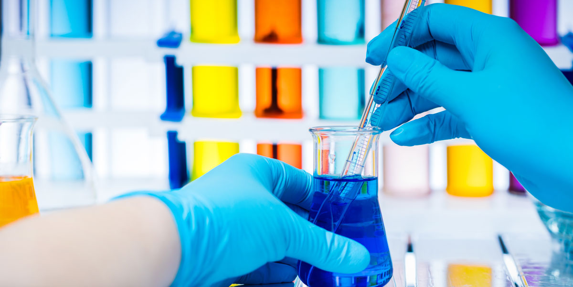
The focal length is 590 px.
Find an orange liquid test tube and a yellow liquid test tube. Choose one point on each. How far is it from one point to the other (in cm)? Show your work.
Orange liquid test tube: pixel (279, 93), depth ≈ 45.5 cm
Yellow liquid test tube: pixel (215, 92), depth ≈ 45.2 cm
Gap across the image ≈ 4.9 cm
Depth gap = 45.5 − 45.2 = 0.3 cm
Straight-line distance = √(gap across the image² + depth gap²) = √(4.9² + 0.3²) = 4.9 cm
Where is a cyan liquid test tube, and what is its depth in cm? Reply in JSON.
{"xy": [341, 93], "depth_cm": 44.5}
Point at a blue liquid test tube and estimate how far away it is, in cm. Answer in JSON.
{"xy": [174, 91], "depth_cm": 46.0}
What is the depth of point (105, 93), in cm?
53.5
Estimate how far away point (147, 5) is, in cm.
48.4
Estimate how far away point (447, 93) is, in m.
0.303
